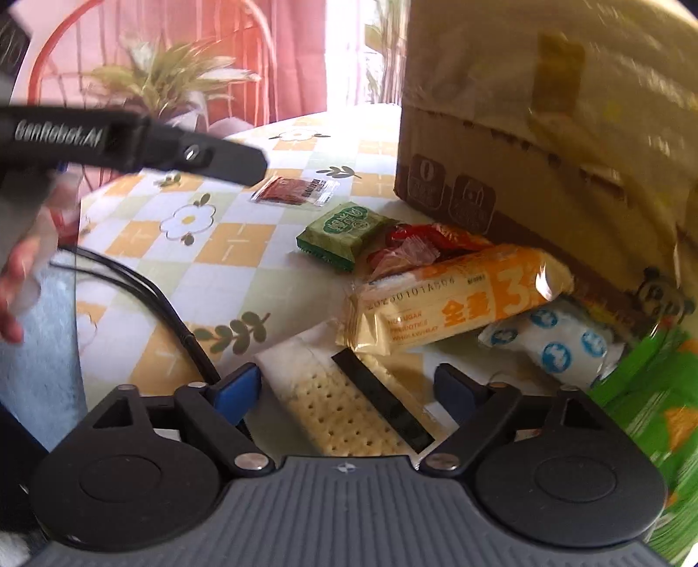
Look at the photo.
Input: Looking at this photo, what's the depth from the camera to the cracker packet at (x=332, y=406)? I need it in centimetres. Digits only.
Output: 12.2
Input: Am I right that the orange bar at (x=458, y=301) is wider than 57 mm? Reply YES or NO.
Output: NO
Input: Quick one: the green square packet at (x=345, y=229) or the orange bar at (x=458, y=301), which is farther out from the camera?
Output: green square packet
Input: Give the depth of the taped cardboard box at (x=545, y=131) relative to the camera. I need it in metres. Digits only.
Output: 0.147
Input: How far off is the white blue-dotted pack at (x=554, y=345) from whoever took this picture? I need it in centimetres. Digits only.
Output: 13.8
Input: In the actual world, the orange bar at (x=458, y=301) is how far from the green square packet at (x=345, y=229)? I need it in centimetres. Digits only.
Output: 10.4
